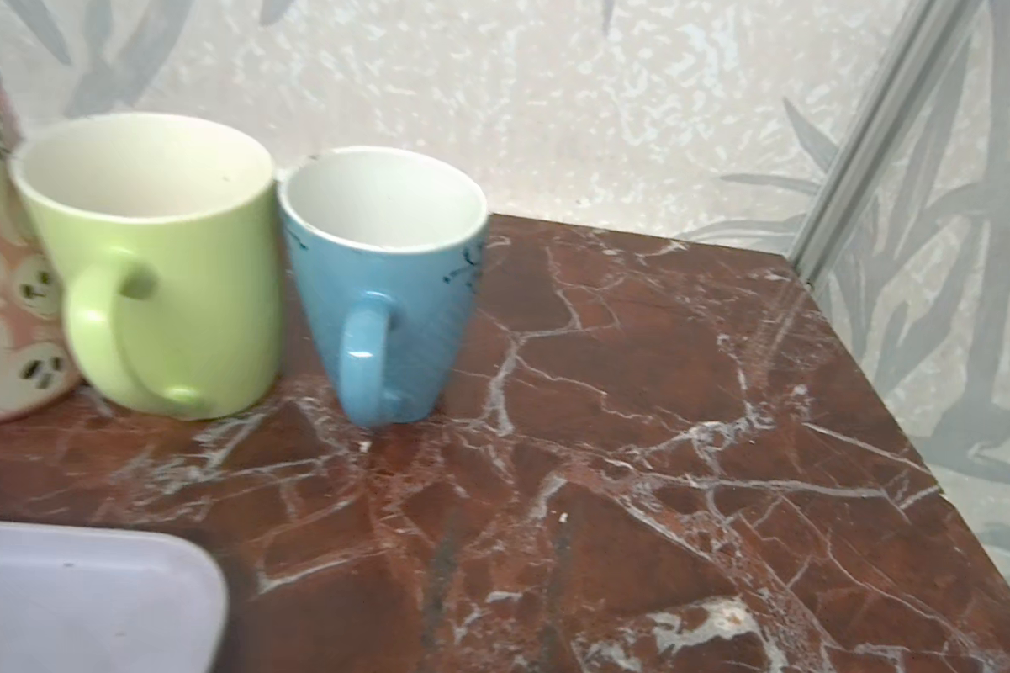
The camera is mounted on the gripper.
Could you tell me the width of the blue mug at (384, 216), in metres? 0.072 metres
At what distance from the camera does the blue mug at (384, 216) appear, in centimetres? 26.9 centimetres
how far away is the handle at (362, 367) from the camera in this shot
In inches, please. 7.7 inches
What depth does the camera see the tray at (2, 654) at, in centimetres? 18.5 centimetres
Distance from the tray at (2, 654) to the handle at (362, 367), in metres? 0.144 metres
